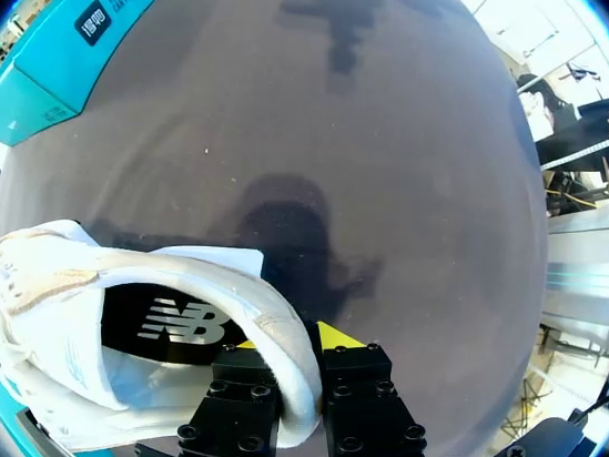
Seen from the camera, point [430, 153] lies at a depth of 0.192 m.
The picture puts point [394, 349] at a depth of 0.174 m.
The vector from point [430, 153] to point [346, 79] has a length of 0.107 m.
